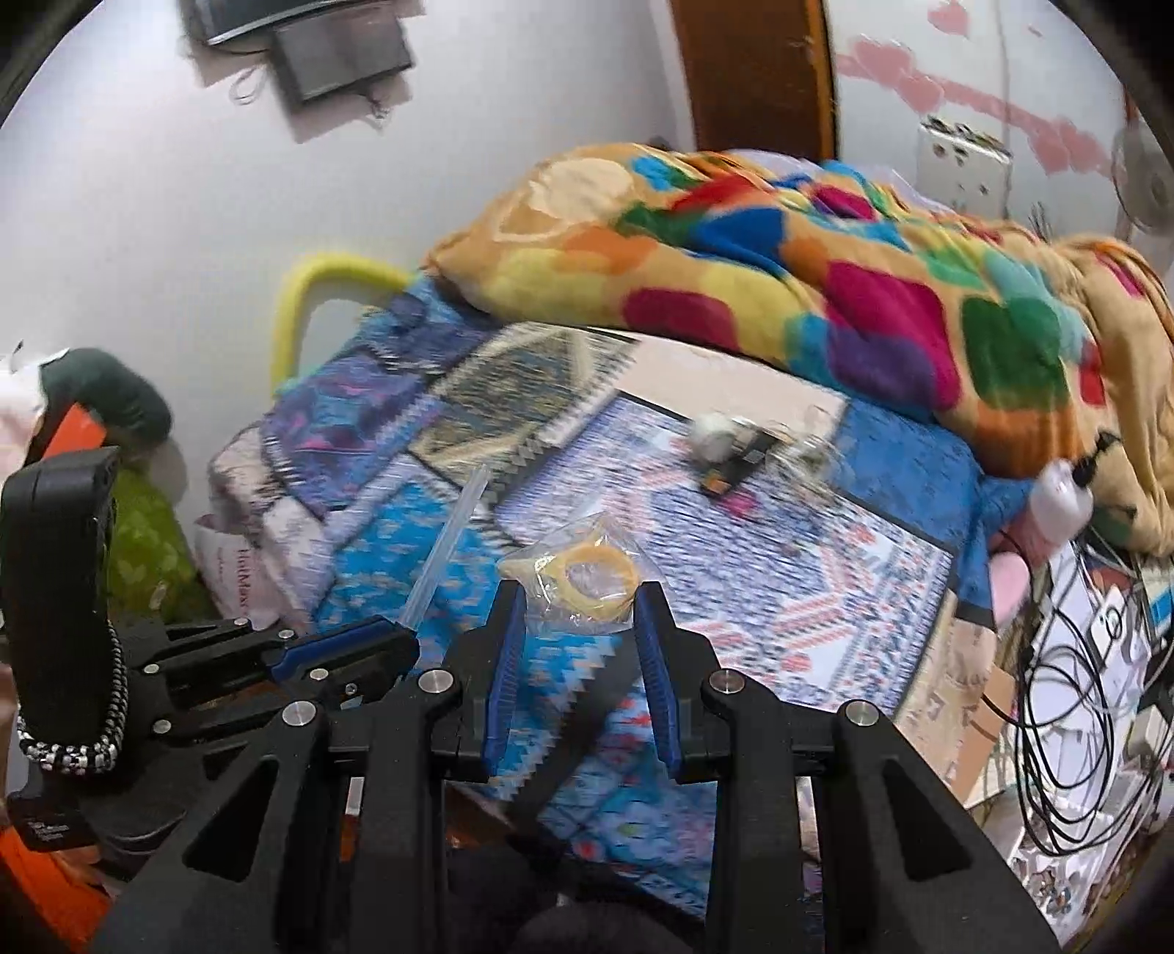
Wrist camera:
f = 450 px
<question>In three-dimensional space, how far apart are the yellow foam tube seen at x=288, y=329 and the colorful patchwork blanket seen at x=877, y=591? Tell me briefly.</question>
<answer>52.0 in</answer>
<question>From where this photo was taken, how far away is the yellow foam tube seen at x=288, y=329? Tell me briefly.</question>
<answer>39.2 in or so.</answer>
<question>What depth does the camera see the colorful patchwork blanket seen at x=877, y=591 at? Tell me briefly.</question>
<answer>Maybe 9.8 in.</answer>
